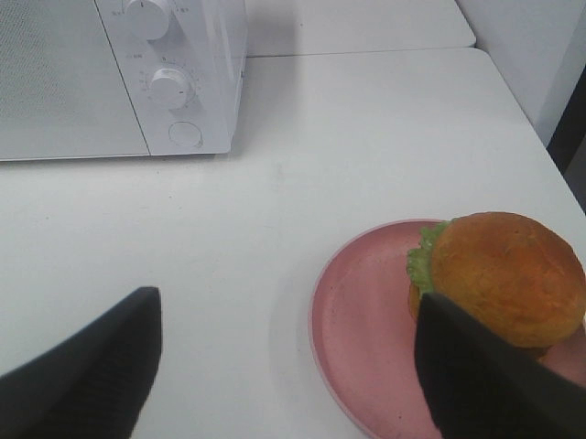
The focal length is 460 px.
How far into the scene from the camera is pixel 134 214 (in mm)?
486

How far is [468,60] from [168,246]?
0.487 m

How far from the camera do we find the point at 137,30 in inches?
15.70

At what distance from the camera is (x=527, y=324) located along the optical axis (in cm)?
27.1

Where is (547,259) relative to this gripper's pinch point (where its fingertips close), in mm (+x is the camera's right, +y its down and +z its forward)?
(153, 3, 159)

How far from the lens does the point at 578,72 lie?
49.9cm

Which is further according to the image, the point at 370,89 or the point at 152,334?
the point at 370,89

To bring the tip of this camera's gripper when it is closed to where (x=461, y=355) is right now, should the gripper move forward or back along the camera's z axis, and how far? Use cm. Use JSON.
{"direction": "back", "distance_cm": 2.5}

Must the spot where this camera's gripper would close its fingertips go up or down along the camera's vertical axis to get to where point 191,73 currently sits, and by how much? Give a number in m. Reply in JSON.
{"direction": "up", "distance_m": 0.157}

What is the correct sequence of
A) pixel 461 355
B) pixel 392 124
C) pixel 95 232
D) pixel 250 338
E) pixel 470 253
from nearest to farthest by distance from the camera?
pixel 461 355
pixel 470 253
pixel 250 338
pixel 95 232
pixel 392 124

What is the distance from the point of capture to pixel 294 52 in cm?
69.1

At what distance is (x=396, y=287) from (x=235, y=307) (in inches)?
5.65

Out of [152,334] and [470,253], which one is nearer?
[152,334]

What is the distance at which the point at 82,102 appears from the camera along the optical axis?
0.469 metres

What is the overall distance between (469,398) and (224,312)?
330 millimetres

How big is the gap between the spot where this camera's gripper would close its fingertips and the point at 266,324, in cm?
28.2

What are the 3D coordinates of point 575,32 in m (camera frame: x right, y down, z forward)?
(0.287, -0.174, 0.471)

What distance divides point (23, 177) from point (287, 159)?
12.06 inches

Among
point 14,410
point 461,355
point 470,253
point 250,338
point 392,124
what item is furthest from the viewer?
point 392,124

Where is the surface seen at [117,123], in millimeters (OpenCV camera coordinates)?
(-186, -84, 488)

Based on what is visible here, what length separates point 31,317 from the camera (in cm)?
41.0

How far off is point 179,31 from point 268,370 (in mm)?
303

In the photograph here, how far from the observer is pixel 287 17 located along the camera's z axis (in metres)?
0.764

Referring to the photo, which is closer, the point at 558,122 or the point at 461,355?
the point at 461,355

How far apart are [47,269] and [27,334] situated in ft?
0.220

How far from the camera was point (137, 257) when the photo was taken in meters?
0.447

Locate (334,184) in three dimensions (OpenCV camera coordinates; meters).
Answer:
(0.045, -0.021, 0.501)
